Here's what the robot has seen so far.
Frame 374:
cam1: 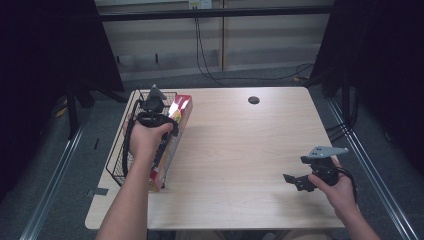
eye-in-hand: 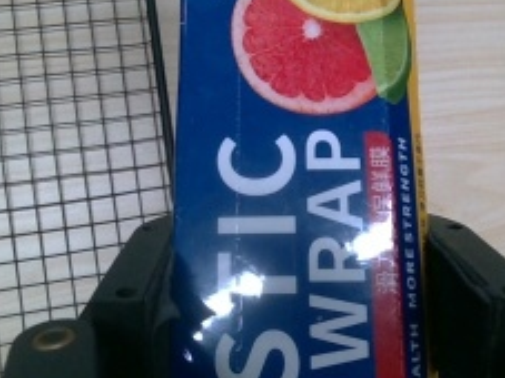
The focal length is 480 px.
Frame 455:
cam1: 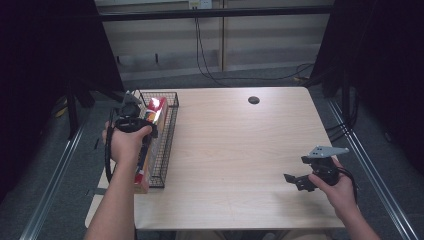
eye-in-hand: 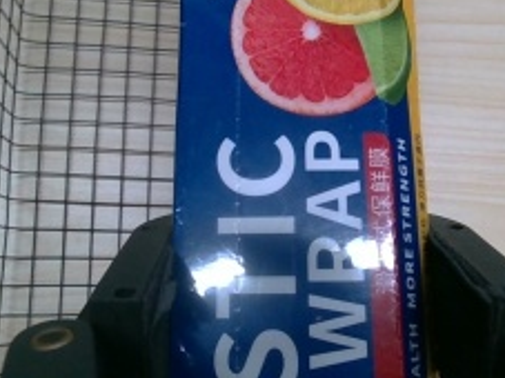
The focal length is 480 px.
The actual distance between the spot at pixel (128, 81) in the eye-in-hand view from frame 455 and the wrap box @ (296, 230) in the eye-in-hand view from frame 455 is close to 18.8 centimetres.
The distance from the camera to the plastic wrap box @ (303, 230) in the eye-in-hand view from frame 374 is 7.6 centimetres.
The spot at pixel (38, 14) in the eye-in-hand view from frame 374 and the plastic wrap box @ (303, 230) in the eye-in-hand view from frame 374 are 23.4 centimetres apart.
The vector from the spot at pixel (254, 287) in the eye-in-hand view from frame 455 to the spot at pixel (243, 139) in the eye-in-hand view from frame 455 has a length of 2.4 centimetres.
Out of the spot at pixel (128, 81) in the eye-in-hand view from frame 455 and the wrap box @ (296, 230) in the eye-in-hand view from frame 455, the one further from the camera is the spot at pixel (128, 81) in the eye-in-hand view from frame 455.
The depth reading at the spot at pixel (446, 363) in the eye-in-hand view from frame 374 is 7.8 centimetres.
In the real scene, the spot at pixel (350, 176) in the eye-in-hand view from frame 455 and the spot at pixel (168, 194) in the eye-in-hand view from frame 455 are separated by 16.7 centimetres, point to point.
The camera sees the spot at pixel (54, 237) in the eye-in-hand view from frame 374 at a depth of 23.9 centimetres.
